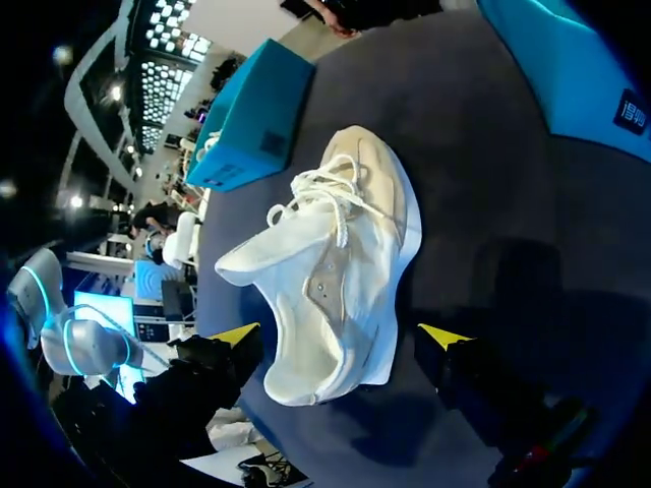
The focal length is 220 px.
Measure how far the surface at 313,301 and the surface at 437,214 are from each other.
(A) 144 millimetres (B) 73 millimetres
(A) 144 millimetres
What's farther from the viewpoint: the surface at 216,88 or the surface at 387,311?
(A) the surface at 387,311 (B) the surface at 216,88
(B) the surface at 216,88
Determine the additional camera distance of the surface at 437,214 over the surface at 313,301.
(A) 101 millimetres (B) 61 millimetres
(B) 61 millimetres
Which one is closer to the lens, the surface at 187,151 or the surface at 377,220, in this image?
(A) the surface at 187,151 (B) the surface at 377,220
(B) the surface at 377,220
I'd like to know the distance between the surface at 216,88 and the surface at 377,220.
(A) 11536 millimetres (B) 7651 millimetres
(B) 7651 millimetres
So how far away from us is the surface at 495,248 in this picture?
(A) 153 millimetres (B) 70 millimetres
(A) 153 millimetres
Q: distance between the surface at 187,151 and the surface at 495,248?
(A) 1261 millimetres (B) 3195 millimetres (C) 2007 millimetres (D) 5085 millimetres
(B) 3195 millimetres
